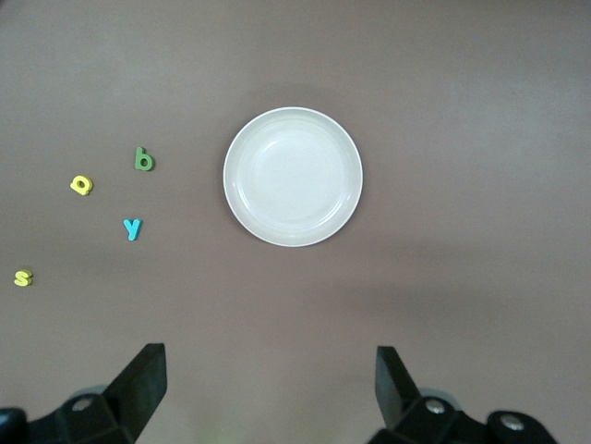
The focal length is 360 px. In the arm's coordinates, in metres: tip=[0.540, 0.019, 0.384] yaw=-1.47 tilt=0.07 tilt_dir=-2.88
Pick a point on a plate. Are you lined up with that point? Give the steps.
Plate: at (292, 166)
Where the gripper would land: (285, 215)
Error right in the picture ≈ 0.012 m
Error up in the picture ≈ 0.072 m
Picture right, in the arm's axes = (cos(yaw), sin(yaw)) = (cos(-1.47), sin(-1.47)) = (0.101, -0.995)
Picture up, in the arm's axes = (-sin(yaw), cos(yaw)) = (0.995, 0.101)
Move = error right × picture right + error up × picture up = 0.012 × (0.101, -0.995) + 0.072 × (0.995, 0.101) = (0.073, -0.005) m
Target = tip + move = (0.540, 0.019) + (0.073, -0.005) = (0.613, 0.014) m
Length of the move = √(0.073² + (-0.005)²) = 0.073 m
Lined up (within 0.02 m)? 0.073 ≥ 0.02, so no
